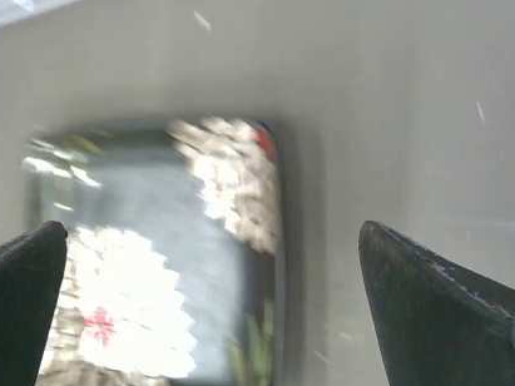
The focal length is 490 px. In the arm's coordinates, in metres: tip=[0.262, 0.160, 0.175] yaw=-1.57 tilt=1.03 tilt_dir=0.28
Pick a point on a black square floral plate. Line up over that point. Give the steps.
Black square floral plate: at (164, 336)
Where the gripper would land: (326, 223)
Gap right in the picture ≈ -0.108 m
Gap up in the picture ≈ -0.077 m
Picture right, in the arm's axes = (cos(yaw), sin(yaw)) = (cos(-1.57), sin(-1.57)) = (0.001, -1.000)
Picture up, in the arm's axes = (-sin(yaw), cos(yaw)) = (1.000, 0.001)
Move = gap right × picture right + gap up × picture up = -0.108 × (0.001, -1.000) + (-0.077) × (1.000, 0.001) = (-0.077, 0.108) m
New position = tip + move = (0.262, 0.160) + (-0.077, 0.108) = (0.185, 0.268) m
Length of the move = √((-0.077)² + 0.108²) = 0.133 m
Already lined up (within 0.02 m)? 0.133 ≥ 0.02, so no
